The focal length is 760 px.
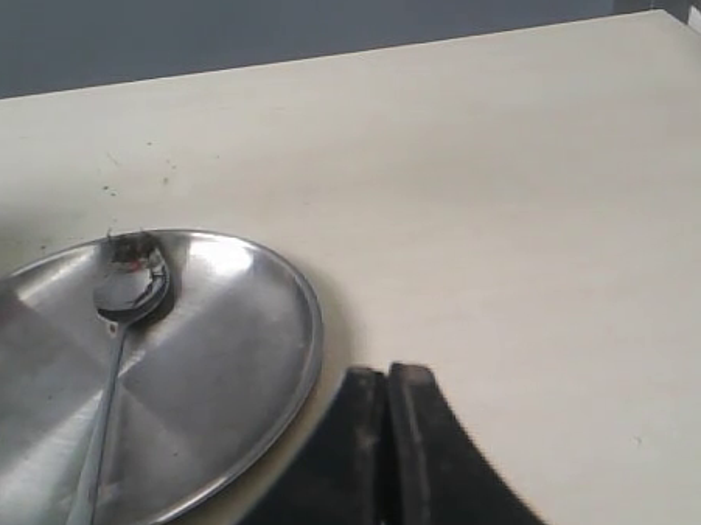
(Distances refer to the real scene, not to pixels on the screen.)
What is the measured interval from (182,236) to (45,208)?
12.8 cm

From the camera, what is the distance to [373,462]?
8.9 centimetres

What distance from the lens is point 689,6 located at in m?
0.69

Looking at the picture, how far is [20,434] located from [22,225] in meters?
0.18

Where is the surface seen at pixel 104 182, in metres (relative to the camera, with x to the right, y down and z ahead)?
(-0.168, -0.055, 0.534)

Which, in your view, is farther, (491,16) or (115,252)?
(491,16)

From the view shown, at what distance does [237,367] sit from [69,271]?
0.12 metres

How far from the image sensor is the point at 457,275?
418 millimetres

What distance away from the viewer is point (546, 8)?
0.97 meters

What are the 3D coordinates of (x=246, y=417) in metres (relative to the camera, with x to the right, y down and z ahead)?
(-0.046, 0.068, 0.348)

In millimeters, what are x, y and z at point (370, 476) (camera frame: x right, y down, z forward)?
(2, 23, 86)

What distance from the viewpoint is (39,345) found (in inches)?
15.75

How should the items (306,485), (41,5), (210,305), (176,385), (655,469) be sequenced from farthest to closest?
1. (41,5)
2. (210,305)
3. (176,385)
4. (655,469)
5. (306,485)

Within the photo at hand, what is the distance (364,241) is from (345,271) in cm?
2.8

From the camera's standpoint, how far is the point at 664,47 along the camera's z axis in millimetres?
615

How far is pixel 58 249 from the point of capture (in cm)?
47.7

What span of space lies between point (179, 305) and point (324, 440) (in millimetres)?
332

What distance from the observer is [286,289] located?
39.9cm

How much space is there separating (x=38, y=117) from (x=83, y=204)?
0.15 m

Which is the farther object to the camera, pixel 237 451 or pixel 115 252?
pixel 115 252

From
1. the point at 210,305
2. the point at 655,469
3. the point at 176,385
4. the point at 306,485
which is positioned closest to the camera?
the point at 306,485

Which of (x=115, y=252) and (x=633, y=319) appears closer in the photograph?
(x=633, y=319)

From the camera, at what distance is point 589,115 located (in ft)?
1.77
